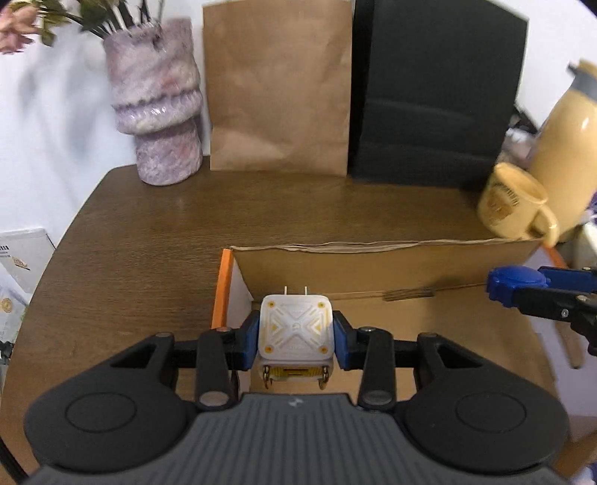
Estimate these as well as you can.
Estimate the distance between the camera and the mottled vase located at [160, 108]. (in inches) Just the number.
11.4

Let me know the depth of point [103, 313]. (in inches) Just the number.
8.9

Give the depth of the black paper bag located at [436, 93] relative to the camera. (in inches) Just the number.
11.7

